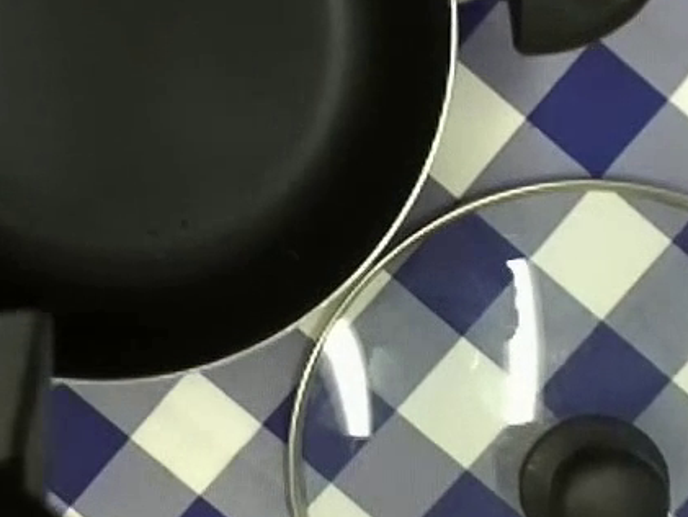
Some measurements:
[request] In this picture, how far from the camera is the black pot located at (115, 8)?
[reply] 50 cm.
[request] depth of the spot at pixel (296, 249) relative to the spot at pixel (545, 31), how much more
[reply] 7 cm.
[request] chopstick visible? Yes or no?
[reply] No.
